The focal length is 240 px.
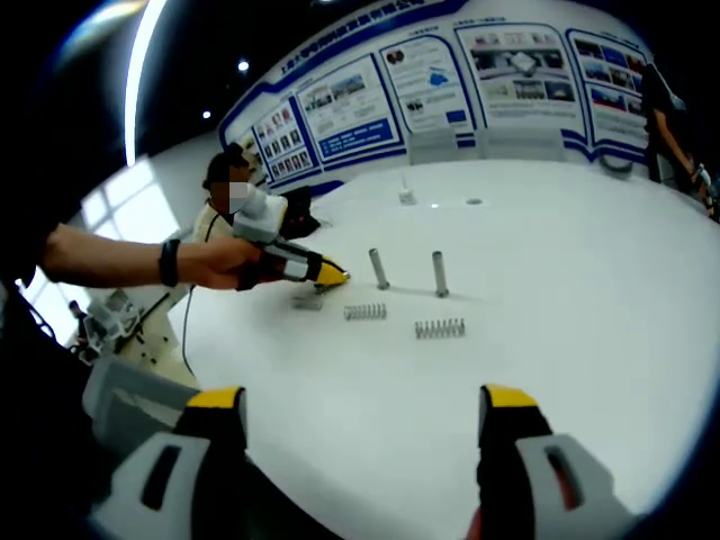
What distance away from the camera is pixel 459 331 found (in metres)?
0.22

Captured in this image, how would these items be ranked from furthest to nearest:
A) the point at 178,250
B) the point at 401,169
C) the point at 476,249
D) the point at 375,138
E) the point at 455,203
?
the point at 375,138 → the point at 401,169 → the point at 455,203 → the point at 476,249 → the point at 178,250

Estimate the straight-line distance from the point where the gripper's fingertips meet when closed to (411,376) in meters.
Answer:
0.09

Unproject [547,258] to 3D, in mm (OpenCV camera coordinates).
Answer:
(257, -29, 258)

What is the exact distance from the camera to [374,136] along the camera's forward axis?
2151mm

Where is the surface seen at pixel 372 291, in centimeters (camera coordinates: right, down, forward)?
(1.2, 1.8, 32.2)

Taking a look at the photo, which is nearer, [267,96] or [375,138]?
[375,138]

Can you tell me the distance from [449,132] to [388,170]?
1024mm

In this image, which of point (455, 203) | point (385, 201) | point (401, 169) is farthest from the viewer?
point (401, 169)

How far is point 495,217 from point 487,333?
0.940 feet

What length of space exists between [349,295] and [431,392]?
18.7cm

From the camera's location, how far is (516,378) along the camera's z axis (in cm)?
15.7

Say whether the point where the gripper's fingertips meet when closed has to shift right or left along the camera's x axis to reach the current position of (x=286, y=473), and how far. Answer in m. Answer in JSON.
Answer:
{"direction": "left", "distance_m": 0.070}

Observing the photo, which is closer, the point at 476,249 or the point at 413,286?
the point at 413,286

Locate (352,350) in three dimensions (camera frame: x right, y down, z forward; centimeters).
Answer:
(-1.2, 7.7, 24.6)

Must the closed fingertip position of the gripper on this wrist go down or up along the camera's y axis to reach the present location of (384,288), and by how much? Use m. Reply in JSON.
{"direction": "up", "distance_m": 0.049}

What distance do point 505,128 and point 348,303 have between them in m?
1.01

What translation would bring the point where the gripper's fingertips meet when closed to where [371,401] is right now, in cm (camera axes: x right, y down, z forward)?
(0.3, 4.6, 6.4)

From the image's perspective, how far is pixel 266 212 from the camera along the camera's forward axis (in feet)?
0.92

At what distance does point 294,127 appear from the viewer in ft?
8.31

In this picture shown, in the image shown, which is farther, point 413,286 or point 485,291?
point 413,286

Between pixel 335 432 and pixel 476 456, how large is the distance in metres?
0.12

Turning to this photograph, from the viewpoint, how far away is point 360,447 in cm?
15.4

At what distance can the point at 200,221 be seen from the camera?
76.5cm

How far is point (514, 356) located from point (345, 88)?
8.880 feet

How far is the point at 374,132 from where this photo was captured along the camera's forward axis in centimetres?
211.9

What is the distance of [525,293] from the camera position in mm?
227
